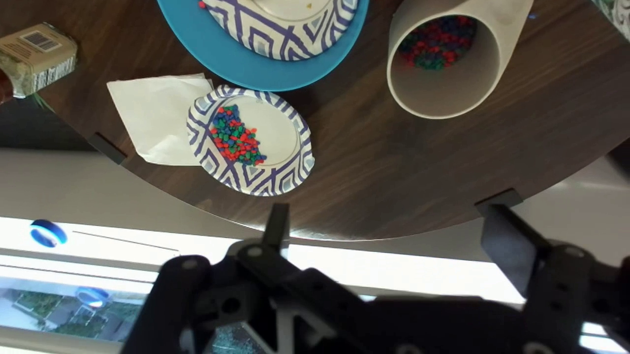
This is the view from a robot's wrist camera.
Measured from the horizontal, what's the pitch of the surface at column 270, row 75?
About 62°
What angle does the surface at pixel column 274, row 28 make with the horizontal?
About 14°
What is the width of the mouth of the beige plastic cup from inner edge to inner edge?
About 7.9 centimeters
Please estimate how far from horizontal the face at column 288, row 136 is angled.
About 8°
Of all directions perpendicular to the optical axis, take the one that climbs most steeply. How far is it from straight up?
About 50°
